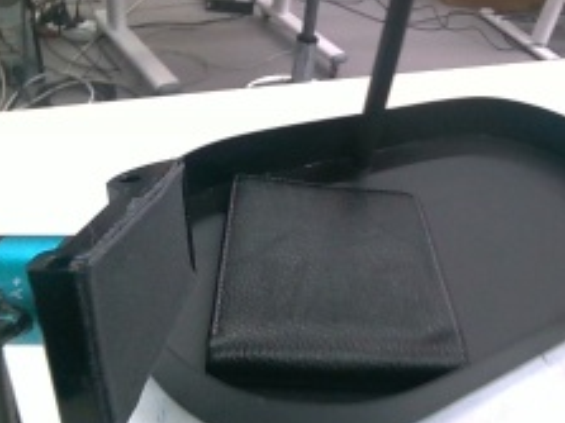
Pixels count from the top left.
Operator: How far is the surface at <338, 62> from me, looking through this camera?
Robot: The z-distance from the camera to the surface at <338, 62> is 173.4 centimeters.
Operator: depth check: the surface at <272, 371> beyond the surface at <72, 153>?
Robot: No
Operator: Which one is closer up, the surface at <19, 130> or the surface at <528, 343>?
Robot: Comparing the surface at <19, 130> and the surface at <528, 343>, the smaller distance from the camera belongs to the surface at <528, 343>.
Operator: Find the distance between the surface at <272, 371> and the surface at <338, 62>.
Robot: The real-world distance between the surface at <272, 371> and the surface at <338, 62> is approximately 163.1 centimeters.
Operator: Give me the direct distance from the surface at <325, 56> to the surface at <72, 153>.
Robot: The surface at <325, 56> and the surface at <72, 153> sit about 154.2 centimeters from each other.
